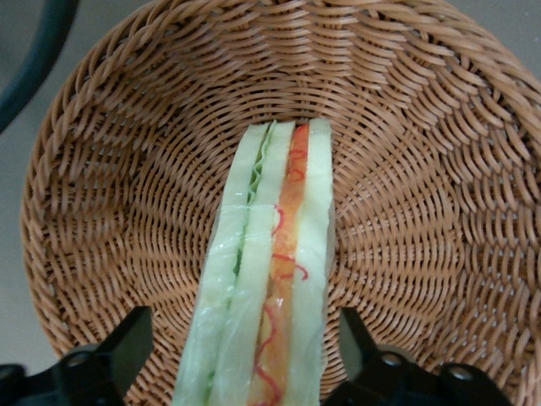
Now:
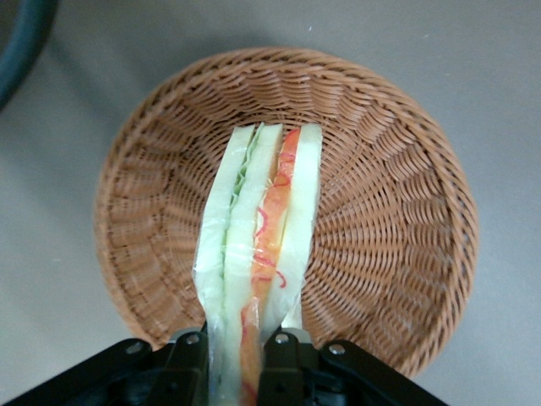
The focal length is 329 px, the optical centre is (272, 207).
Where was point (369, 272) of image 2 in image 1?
[410, 305]
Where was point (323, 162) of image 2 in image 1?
[358, 151]
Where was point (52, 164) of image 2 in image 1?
out of view
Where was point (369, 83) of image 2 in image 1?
[453, 27]
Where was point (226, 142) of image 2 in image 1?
[223, 118]
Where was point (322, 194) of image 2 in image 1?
[354, 195]
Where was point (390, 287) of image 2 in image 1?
[434, 325]
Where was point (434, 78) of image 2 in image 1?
[518, 43]
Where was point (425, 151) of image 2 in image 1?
[523, 139]
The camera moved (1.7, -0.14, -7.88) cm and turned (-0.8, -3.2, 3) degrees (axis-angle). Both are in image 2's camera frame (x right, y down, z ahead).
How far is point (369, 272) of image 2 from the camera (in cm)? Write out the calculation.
In image 1: (410, 305)
Lens distortion: small
Corrected for the turn = (410, 305) rotated by (0.8, 3.2, -3) degrees = (437, 295)
Parallax in x = 437 − 369 = 68 px
Pixels from centre = 437 − 272 = 165 px
Depth = (focal length × move right − pixels from centre × move ahead) ÷ parallax = (329 × 1.7 − 165 × (-7.88)) ÷ 68 = (559.3 − (-1300.2)) ÷ 68 = 1859.5 ÷ 68 = 27.3 cm
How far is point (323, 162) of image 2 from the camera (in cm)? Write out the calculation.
In image 1: (358, 151)
Lens distortion: small
Corrected for the turn = (358, 151) rotated by (0.8, 3.2, -3) degrees = (375, 140)
Parallax in x = 375 − 323 = 52 px
Pixels from centre = 375 − 272 = 103 px
Depth = (focal length × move right − pixels from centre × move ahead) ÷ parallax = (329 × 1.7 − 103 × (-7.88)) ÷ 52 = (559.3 − (-811.64)) ÷ 52 = 1370.94 ÷ 52 = 26.4 cm
